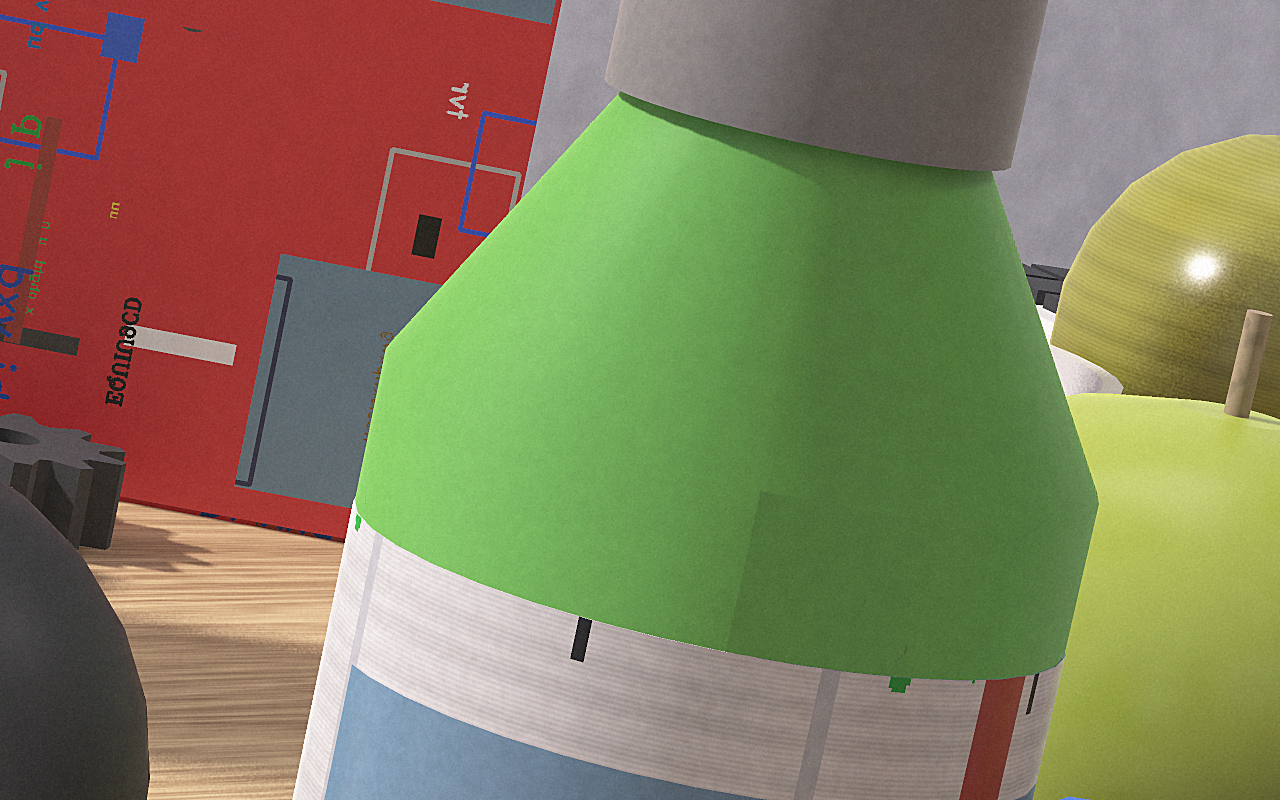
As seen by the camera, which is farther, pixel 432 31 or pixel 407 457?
pixel 432 31

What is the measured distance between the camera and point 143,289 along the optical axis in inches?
26.77

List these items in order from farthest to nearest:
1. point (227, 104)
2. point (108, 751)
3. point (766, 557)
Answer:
point (227, 104) → point (108, 751) → point (766, 557)

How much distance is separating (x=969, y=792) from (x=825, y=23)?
0.055 meters

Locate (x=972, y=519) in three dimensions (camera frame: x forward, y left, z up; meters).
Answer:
(0.344, -0.023, -0.008)

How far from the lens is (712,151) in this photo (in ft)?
1.142

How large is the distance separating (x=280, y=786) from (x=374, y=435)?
200 millimetres

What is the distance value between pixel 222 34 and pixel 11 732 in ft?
0.949

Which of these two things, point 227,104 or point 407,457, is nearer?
point 407,457

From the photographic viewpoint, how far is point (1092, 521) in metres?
0.360

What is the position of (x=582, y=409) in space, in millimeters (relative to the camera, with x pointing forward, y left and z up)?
(342, 4, -1)

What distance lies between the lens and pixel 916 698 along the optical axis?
13.58 inches

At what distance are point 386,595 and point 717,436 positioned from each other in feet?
0.095

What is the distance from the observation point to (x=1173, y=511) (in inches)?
18.08

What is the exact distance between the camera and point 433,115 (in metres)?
0.679

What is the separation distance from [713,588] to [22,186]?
1.150 ft

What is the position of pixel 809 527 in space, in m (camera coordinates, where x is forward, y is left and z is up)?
(0.339, -0.011, -0.009)

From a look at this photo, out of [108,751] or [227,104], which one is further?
[227,104]

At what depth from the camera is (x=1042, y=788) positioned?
45.1cm

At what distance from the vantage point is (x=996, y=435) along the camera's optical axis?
13.69 inches

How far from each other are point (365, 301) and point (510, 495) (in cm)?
34.1

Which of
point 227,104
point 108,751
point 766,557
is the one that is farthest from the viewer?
point 227,104

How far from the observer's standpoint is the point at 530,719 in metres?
0.343
